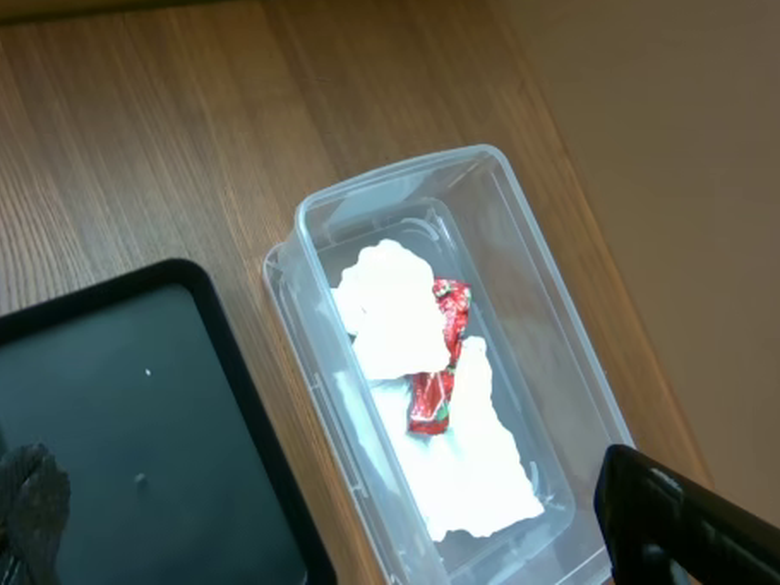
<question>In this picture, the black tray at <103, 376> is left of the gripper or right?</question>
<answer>Left, judging by the image.</answer>
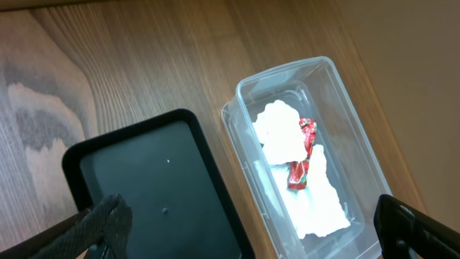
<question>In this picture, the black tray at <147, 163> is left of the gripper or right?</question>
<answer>Left, judging by the image.</answer>
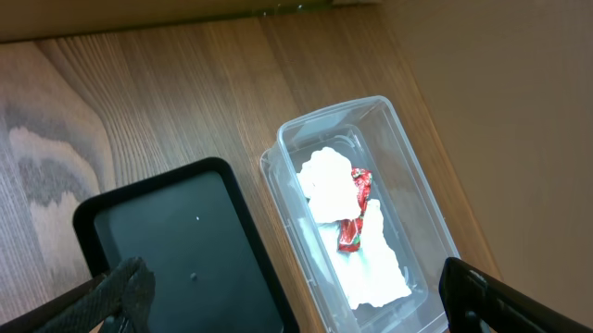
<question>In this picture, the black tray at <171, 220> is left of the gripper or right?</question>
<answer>Left, judging by the image.</answer>
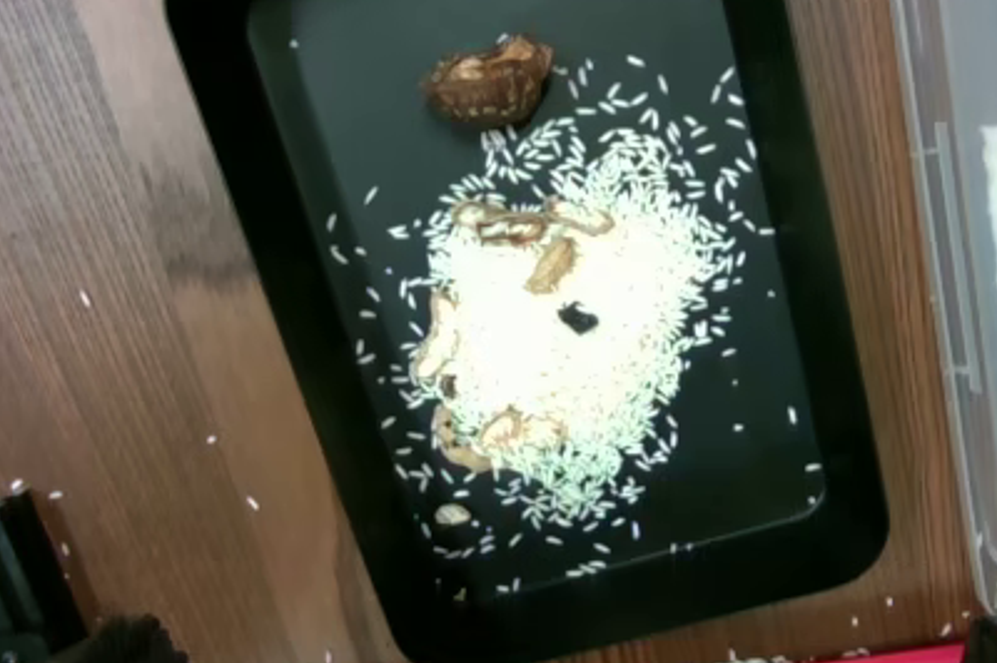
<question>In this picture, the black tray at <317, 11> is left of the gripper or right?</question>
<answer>Left, judging by the image.</answer>
